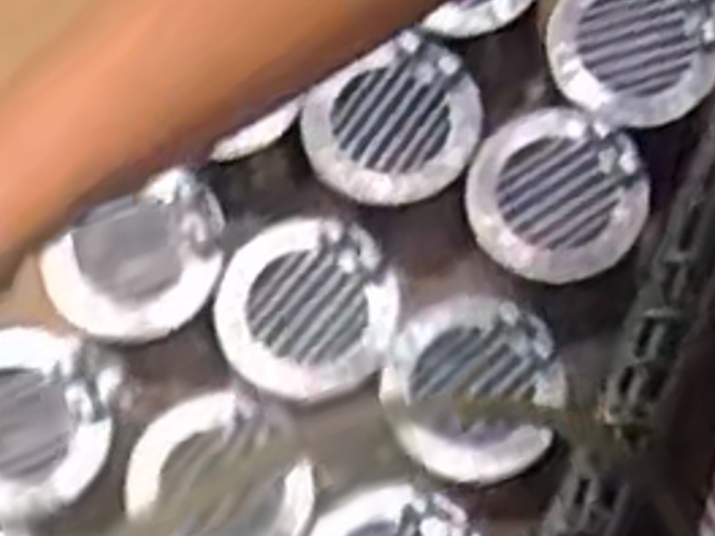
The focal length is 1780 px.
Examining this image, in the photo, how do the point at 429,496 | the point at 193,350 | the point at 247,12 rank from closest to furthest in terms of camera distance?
1. the point at 247,12
2. the point at 429,496
3. the point at 193,350

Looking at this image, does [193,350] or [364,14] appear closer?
[364,14]

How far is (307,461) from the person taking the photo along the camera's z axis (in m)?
0.851

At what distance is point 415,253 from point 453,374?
12.3 centimetres

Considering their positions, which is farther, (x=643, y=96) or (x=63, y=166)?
(x=643, y=96)

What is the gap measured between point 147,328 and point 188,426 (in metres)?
0.053

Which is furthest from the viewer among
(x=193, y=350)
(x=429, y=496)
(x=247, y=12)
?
(x=193, y=350)

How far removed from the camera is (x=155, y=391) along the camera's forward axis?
3.120ft

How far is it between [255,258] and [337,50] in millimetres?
354

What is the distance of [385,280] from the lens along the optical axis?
2.850 feet

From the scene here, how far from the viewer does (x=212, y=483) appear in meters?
0.849

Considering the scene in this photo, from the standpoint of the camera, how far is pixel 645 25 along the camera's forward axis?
2.984 feet

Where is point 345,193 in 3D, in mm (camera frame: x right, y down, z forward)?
(-6, -38, 906)

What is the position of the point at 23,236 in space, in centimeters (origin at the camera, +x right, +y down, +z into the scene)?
(-9.7, -0.9, 52.2)

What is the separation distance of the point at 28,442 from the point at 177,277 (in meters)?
0.107

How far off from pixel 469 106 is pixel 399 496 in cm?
20.2

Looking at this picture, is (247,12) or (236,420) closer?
(247,12)

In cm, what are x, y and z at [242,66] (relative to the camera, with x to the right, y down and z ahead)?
(-3.3, -5.9, 52.1)

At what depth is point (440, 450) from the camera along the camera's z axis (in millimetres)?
838

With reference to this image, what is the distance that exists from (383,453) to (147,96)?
370mm

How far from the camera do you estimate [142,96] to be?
0.515 m

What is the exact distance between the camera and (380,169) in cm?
90.0

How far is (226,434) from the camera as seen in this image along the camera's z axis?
0.851 m
